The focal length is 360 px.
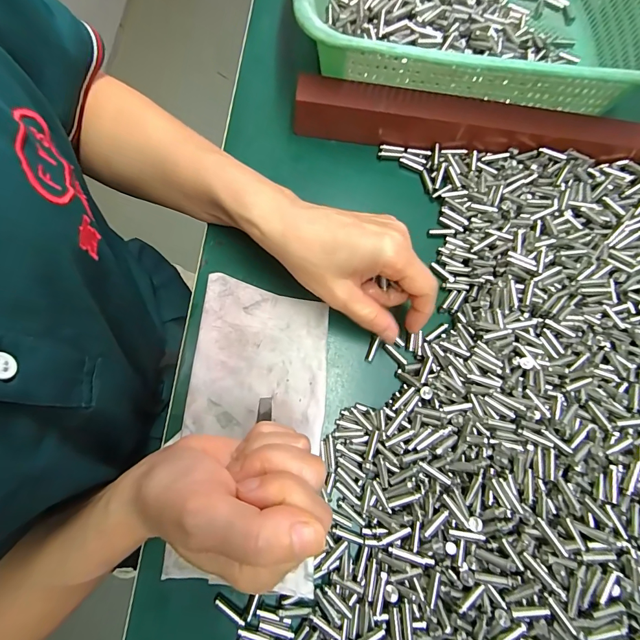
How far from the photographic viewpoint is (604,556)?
203 mm

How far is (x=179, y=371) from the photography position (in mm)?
251

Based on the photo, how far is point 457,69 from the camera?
26.8 centimetres

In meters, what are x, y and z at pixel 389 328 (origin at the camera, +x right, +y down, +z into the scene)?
(0.047, 0.006, 0.245)

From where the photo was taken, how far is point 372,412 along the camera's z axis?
24.3cm

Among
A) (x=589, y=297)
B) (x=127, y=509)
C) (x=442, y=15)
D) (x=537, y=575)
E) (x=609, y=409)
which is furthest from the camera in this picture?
(x=442, y=15)

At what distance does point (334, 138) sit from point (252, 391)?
22.2 centimetres

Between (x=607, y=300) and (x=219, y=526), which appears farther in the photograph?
(x=607, y=300)

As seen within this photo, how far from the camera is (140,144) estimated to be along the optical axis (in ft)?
0.840

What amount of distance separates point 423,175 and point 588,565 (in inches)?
11.32

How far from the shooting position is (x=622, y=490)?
215mm

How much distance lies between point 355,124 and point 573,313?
0.222 metres

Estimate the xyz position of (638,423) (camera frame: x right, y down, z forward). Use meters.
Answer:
(0.200, 0.065, 0.229)

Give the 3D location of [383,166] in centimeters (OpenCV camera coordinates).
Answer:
(5.6, -13.4, 31.8)

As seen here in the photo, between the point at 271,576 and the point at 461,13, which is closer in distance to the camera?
the point at 271,576

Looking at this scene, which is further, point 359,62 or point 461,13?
point 461,13

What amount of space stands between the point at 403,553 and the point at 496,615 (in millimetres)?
54

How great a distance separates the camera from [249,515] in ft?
0.457

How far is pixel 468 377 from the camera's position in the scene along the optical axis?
0.815 feet

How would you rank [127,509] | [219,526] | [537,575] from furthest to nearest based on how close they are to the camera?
[537,575]
[127,509]
[219,526]

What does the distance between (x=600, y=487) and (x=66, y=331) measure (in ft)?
0.989

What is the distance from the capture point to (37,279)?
0.150 metres

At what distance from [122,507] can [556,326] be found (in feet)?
0.965
